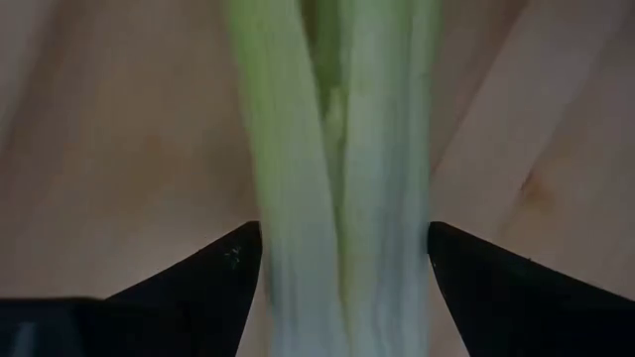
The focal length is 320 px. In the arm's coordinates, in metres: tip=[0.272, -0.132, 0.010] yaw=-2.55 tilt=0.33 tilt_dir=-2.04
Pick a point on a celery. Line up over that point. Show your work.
Celery: at (337, 178)
Spot straight below the gripper: (349, 237)
Gap right in the image ≈ -0.004 m
Gap up in the image ≈ 0.021 m
Image right, in the arm's axes = (cos(yaw), sin(yaw)) = (cos(-2.55), sin(-2.55)) = (-0.830, -0.558)
Image up, in the arm's axes = (-sin(yaw), cos(yaw)) = (0.558, -0.830)
Move = gap right × image right + gap up × image up = -0.004 × (-0.830, -0.558) + 0.021 × (0.558, -0.830) = (0.015, -0.015) m
Goal = tip + move = (0.272, -0.132) + (0.015, -0.015) = (0.287, -0.147) m
Length of the move = √(0.015² + (-0.015)²) = 0.021 m
Already lined up (within 0.02 m)? 0.021 ≥ 0.02, so no
